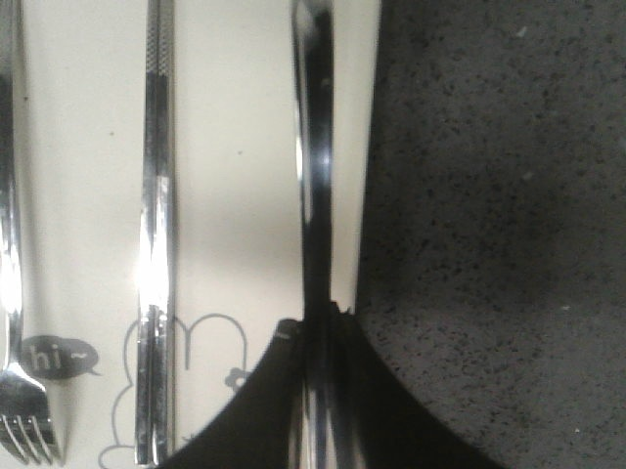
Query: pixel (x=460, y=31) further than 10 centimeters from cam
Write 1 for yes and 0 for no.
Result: 1
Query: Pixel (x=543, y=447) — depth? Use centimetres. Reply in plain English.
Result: The distance from the camera to pixel (x=543, y=447) is 20.0 centimeters.
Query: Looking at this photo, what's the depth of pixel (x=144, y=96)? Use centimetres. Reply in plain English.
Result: The camera sees pixel (x=144, y=96) at a depth of 17.3 centimeters.
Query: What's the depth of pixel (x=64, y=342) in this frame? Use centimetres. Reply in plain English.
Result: The photo places pixel (x=64, y=342) at a depth of 18.7 centimeters.
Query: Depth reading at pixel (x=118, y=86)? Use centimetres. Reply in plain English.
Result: Along the camera's viewing axis, pixel (x=118, y=86) is 17.2 centimeters out.
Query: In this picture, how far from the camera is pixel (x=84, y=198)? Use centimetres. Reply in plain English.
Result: From where the picture was taken, pixel (x=84, y=198) is about 17.9 centimeters away.
